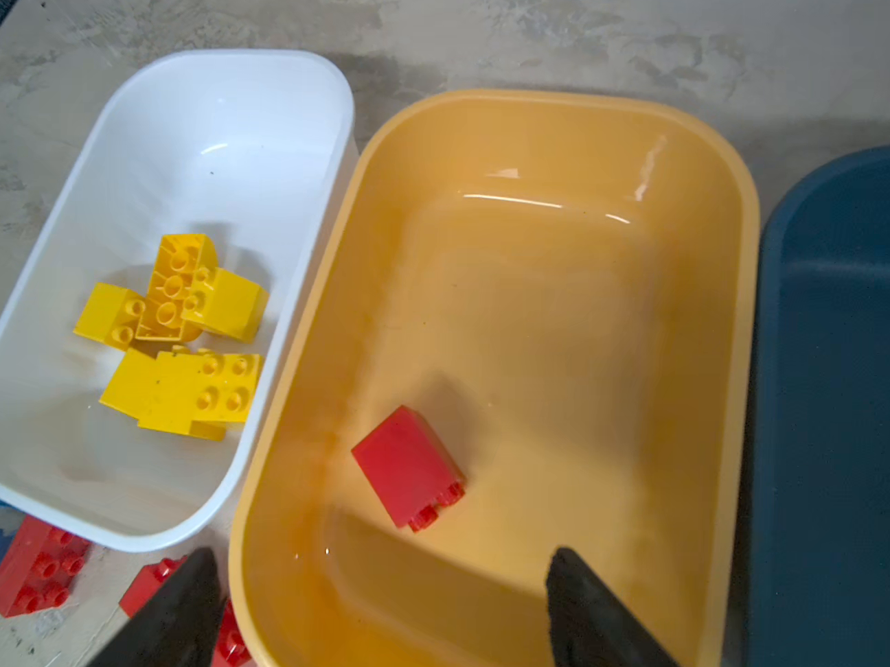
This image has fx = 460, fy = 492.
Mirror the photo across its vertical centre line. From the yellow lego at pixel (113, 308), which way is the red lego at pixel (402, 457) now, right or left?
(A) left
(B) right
(A)
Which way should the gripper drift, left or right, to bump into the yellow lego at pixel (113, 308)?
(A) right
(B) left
(B)
